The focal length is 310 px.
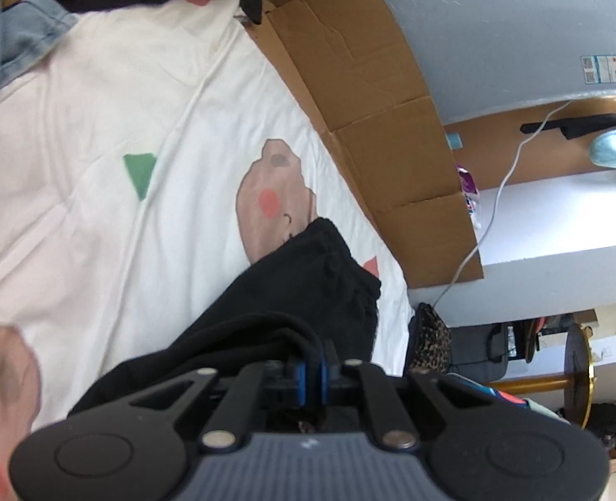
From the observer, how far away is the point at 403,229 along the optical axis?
689 mm

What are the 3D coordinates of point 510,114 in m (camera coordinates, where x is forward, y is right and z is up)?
(0.656, 0.562, 0.396)

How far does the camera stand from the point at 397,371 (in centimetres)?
61.5

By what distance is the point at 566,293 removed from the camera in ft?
1.97

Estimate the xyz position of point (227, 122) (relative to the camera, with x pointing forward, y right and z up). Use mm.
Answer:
(335, -95, 154)

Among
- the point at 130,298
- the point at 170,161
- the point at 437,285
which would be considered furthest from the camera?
the point at 437,285

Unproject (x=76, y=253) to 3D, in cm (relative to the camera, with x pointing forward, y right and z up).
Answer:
(17.4, -16.6, 0.2)

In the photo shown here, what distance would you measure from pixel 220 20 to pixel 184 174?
23.0cm

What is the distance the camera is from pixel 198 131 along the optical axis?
0.29m

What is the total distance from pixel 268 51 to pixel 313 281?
430 millimetres

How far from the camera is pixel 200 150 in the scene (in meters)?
0.30

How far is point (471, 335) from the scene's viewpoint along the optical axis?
102.0 centimetres

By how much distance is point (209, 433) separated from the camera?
57 mm

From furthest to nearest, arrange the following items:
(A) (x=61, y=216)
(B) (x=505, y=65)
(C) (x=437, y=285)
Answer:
(C) (x=437, y=285), (B) (x=505, y=65), (A) (x=61, y=216)

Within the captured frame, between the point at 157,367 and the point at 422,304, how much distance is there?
73.6 centimetres

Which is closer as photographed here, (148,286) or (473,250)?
(148,286)

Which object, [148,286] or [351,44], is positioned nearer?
[148,286]

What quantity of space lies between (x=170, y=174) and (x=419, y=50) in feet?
1.68

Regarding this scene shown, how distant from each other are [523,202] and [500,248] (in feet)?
0.68

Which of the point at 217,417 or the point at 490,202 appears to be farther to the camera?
the point at 490,202

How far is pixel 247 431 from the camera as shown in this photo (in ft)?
0.20

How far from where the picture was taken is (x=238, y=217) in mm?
328

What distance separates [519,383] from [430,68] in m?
1.42
